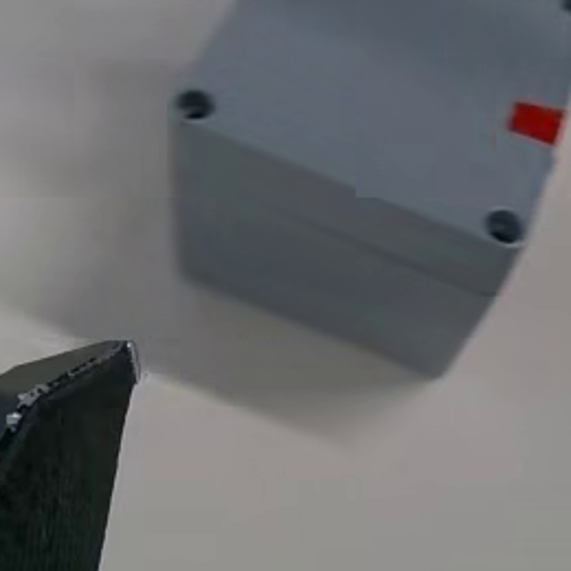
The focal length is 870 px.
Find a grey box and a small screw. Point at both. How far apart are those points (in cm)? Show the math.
Grey box: pixel (359, 181), depth ≈ 16.0 cm
Small screw: pixel (196, 106), depth ≈ 16.5 cm
Difference across the image ≈ 3.4 cm
Depth difference = 16.5 − 16.0 = 0.5 cm
Total distance = √(difference across the image² + depth difference²) = √(3.4² + 0.5²) = 3.4 cm
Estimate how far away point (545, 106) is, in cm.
17.9
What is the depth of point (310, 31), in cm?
17.7
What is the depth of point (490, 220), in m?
0.163
